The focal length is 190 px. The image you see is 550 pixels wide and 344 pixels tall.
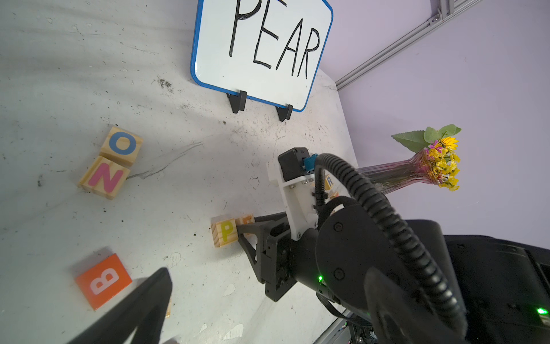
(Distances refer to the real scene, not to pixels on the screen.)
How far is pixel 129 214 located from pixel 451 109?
2.992 feet

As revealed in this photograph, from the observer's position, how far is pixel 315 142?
0.558 metres

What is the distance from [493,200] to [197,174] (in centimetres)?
85.3

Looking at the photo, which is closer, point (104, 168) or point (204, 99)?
point (104, 168)

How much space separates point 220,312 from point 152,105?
26.1cm

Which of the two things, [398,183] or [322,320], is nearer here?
[322,320]

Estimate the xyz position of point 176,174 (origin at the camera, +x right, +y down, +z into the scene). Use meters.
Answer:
(-0.122, 0.006, 0.248)

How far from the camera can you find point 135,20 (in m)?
0.269

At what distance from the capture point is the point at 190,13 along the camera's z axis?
349mm

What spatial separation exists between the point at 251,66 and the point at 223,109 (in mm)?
87

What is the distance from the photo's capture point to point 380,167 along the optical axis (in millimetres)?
583

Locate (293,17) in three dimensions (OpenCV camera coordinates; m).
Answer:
(0.042, -0.267, 0.358)

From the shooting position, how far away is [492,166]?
0.590 m

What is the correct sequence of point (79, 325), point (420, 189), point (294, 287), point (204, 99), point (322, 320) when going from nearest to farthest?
point (79, 325) → point (204, 99) → point (294, 287) → point (322, 320) → point (420, 189)

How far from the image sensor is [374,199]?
7.1 cm

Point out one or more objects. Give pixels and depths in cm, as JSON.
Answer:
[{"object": "blue-rimmed whiteboard marked PEAR", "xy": [261, 50], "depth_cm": 34.1}]

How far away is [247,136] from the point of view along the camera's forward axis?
0.364 meters

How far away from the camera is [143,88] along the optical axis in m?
0.251
